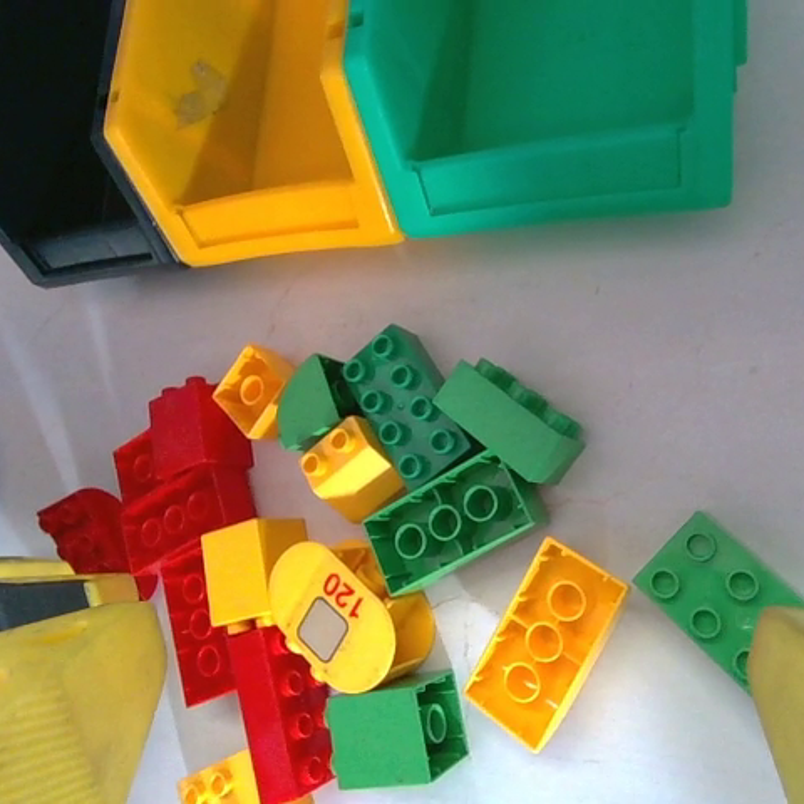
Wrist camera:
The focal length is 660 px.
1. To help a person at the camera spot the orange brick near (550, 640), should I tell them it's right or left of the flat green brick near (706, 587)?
left
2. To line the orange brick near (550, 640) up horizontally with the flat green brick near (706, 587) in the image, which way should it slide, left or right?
right
